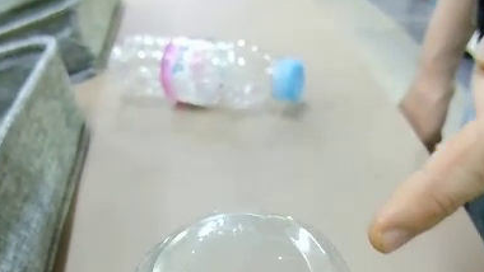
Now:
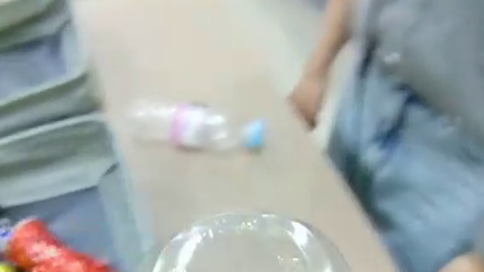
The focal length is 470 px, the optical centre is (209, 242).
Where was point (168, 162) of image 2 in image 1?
[155, 123]
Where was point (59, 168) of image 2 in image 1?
[3, 122]
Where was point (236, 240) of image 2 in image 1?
moved
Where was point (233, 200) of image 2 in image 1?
[234, 175]
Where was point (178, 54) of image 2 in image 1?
[228, 20]
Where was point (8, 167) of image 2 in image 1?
out of view
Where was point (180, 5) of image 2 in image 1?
out of view
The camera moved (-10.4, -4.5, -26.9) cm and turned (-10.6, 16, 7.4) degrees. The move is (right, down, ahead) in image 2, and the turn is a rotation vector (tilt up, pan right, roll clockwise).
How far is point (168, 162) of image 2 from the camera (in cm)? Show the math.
In image 1: (155, 123)
Lens distortion: small
Corrected for the turn = (155, 123) rotated by (10.6, -16, -7.4) degrees = (-20, 28)
Parallax in x = -20 - 168 = -188 px
Pixels from centre = -20 - 209 = -229 px
Depth = (focal length × move right - pixels from centre × move ahead) / parallax = (470 × (-10.4) - (-229) × (-26.9)) / (-188) = (-4888 - 6160.1) / (-188) = -11048.1 / (-188) = 58.8 cm
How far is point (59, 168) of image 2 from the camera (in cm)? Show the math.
In image 1: (3, 122)
Lens distortion: too large to triangulate
Estimated depth ≈ 55.5 cm
